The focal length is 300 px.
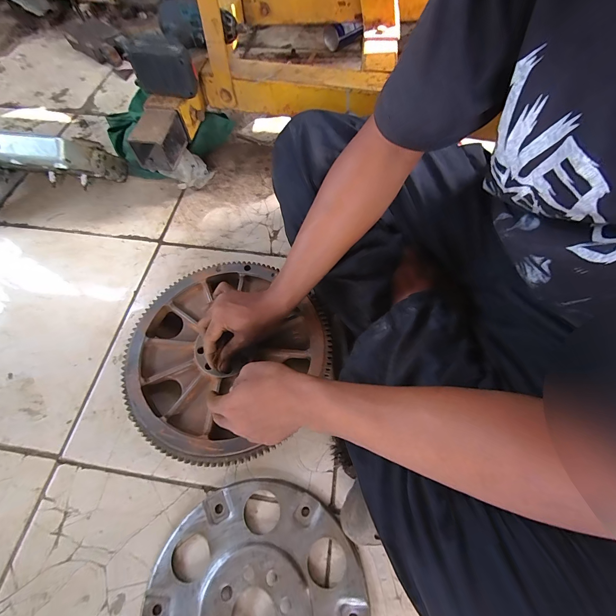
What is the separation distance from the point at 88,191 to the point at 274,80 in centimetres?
48.4

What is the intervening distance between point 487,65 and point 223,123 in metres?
0.629

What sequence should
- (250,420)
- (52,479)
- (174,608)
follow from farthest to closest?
(52,479) → (174,608) → (250,420)

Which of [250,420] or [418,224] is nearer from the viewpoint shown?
[250,420]

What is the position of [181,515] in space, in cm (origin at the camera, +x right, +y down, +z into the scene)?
(-17.0, 27.9, 40.9)

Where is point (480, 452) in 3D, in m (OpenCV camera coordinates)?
(0.123, 0.102, 0.214)

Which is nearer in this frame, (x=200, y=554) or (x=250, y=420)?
(x=250, y=420)

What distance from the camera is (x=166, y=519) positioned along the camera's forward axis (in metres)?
0.405

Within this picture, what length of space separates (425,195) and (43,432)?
67.1 cm

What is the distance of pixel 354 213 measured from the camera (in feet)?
1.205

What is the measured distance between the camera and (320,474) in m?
0.430

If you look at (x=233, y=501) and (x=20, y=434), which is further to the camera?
(x=20, y=434)

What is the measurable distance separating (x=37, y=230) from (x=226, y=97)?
1.614 ft

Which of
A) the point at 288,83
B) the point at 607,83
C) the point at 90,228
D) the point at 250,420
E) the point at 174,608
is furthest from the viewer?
the point at 90,228

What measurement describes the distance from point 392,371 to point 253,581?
0.304 m

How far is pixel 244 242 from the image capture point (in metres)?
0.616

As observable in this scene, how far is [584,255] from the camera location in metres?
0.233

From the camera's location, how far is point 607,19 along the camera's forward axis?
0.530ft

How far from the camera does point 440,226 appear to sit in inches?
17.20

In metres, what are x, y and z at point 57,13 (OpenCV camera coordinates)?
(-0.867, -1.023, 0.989)

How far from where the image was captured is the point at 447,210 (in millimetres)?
427

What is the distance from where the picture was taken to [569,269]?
250mm

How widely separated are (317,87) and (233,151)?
0.263 meters
